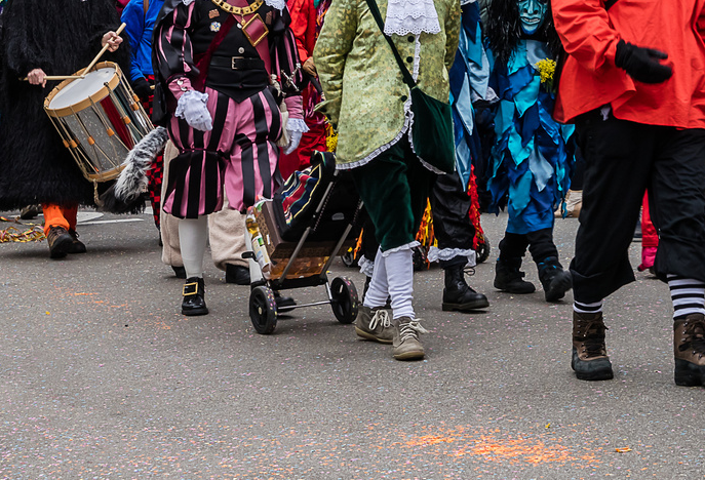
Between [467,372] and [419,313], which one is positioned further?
[419,313]

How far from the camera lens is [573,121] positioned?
6409mm

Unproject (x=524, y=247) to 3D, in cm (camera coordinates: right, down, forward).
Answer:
(92, 4, 910)

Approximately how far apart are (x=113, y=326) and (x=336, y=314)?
108 cm

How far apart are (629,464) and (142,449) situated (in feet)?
5.13

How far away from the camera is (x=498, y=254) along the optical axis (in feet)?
33.2

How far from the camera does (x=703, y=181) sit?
20.6 feet

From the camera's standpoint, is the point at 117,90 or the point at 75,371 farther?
the point at 117,90

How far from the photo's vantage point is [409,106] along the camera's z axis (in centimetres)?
728

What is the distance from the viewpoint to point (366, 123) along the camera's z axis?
7.23m

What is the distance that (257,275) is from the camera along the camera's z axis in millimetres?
8325

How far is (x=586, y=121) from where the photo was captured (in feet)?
21.1

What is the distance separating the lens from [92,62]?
11.4m

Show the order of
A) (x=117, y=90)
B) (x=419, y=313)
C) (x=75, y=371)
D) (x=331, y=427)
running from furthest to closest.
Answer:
(x=117, y=90), (x=419, y=313), (x=75, y=371), (x=331, y=427)

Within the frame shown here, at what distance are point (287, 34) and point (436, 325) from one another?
171 centimetres

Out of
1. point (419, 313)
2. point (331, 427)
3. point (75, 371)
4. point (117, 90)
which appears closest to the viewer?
point (331, 427)

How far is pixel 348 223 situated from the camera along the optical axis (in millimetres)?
8060

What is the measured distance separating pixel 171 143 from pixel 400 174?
2006 millimetres

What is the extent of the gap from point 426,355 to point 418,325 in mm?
140

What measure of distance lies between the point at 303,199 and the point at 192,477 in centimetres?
295

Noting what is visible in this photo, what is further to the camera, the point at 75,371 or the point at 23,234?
the point at 23,234

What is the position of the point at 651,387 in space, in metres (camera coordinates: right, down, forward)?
(1.10, 0.54, 6.31)

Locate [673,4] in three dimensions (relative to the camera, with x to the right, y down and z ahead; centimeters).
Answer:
(120, -88, 635)
